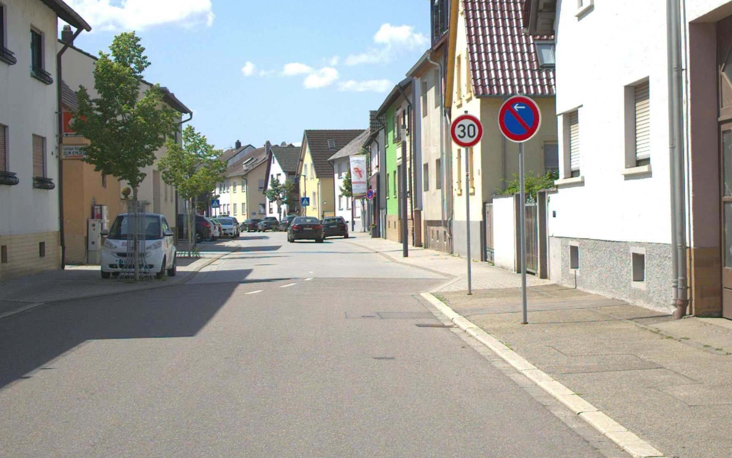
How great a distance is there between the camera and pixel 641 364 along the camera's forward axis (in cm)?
1407

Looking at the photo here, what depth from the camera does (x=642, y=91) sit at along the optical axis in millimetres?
21394

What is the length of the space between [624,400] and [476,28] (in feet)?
115

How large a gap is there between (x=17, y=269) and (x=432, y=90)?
33865 millimetres

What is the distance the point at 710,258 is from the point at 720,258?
120 mm

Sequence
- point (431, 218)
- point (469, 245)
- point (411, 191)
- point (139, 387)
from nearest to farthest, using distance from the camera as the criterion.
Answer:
point (139, 387) → point (469, 245) → point (431, 218) → point (411, 191)

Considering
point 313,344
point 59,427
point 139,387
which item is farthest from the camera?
point 313,344

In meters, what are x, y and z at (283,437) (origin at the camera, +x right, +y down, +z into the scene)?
(-0.56, 1.41, 9.83)

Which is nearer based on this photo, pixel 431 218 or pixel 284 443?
pixel 284 443

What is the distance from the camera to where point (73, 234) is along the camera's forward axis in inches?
1566

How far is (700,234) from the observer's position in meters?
17.9

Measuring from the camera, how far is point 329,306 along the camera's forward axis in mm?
23762

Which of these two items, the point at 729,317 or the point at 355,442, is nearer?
the point at 355,442

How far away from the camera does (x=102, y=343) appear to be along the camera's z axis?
17.4 m

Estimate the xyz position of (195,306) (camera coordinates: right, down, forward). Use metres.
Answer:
(-2.81, 1.28, 23.84)

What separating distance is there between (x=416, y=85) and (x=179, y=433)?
179 feet

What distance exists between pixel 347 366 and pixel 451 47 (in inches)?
1419

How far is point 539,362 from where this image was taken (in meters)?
14.6

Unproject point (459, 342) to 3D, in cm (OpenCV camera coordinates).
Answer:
(111, 135, 1717)

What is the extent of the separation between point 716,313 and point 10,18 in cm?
2078

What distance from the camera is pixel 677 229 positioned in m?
19.0

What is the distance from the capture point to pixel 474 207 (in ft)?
153

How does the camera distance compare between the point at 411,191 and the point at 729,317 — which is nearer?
the point at 729,317
